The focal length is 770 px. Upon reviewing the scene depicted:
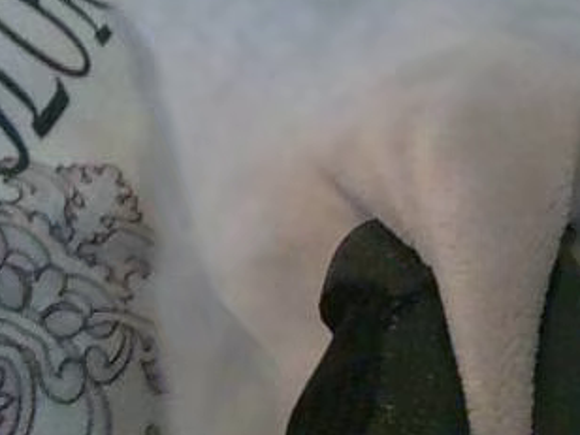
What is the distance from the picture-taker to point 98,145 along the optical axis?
30.0 cm

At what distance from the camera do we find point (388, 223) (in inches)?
3.20

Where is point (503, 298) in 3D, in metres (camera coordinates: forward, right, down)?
(0.067, 0.019, 0.007)

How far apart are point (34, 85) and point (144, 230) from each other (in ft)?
0.24

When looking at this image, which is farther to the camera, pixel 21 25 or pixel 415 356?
pixel 21 25

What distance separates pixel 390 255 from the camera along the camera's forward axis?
7.7 centimetres

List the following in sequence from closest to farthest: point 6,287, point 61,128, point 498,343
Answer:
1. point 498,343
2. point 6,287
3. point 61,128

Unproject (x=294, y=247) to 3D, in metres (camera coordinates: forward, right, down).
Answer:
(0.119, 0.001, 0.005)

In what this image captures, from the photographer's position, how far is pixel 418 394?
2.50 inches

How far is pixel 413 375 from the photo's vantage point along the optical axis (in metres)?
0.07

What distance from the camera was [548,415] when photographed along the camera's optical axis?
0.06 m

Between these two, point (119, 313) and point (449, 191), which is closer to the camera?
point (449, 191)

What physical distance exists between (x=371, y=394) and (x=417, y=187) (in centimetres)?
2.4

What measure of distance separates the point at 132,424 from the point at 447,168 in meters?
0.17

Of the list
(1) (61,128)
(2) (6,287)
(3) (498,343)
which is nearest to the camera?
(3) (498,343)

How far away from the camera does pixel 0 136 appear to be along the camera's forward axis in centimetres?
26.9

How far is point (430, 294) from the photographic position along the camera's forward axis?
0.07m

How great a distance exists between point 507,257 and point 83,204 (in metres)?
0.22

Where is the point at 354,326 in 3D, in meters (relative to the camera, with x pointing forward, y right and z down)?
(0.072, 0.006, 0.010)

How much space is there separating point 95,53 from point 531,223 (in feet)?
1.00

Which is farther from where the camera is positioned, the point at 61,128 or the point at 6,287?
the point at 61,128

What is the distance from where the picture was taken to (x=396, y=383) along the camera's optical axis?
0.06 metres

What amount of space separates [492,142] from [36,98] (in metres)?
0.25
